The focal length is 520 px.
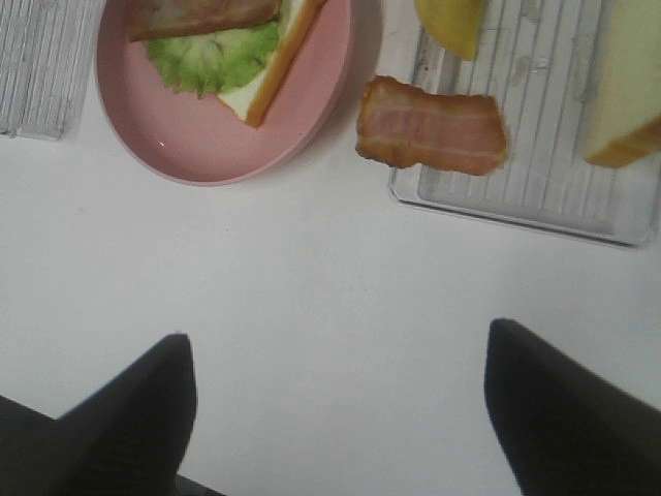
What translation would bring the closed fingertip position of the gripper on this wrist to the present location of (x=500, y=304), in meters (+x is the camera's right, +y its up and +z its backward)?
(0.103, -0.014, -0.194)

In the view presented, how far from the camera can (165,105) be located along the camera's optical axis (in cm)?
39.9

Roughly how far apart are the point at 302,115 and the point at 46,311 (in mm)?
274

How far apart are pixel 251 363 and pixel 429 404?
0.126 meters

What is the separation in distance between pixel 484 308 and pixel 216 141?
222 mm

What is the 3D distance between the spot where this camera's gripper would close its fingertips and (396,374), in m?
0.226

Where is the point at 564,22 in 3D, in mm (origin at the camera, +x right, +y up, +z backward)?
(140, 124, -312)

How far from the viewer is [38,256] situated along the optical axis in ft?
1.452

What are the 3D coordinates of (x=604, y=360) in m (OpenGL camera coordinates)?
(0.155, -0.074, -0.294)

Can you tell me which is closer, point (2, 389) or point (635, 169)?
point (635, 169)

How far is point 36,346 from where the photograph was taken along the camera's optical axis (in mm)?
437

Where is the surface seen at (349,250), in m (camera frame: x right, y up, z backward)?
(0.013, -0.015, -0.349)

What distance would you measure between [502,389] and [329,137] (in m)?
0.270

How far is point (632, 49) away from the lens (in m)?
0.253

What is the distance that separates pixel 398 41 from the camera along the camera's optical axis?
347 mm

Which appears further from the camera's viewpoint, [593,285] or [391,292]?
[391,292]

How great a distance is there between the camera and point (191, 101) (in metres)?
0.392

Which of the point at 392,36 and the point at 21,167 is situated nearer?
the point at 392,36

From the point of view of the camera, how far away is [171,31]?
1.224 ft

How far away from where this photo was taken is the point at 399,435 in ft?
1.084

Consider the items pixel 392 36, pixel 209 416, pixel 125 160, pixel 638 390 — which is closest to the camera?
pixel 638 390

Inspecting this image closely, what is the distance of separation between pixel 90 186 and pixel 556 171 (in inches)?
13.86

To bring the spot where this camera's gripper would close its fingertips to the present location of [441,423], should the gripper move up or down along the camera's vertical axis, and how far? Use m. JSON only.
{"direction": "down", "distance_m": 0.089}

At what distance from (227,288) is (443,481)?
0.191m

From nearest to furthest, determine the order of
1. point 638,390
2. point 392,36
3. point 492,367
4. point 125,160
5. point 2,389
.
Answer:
point 492,367 → point 638,390 → point 392,36 → point 125,160 → point 2,389

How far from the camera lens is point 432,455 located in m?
0.323

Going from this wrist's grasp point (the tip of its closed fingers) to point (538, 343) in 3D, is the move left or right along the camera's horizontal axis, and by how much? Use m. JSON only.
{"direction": "right", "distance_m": 0.042}
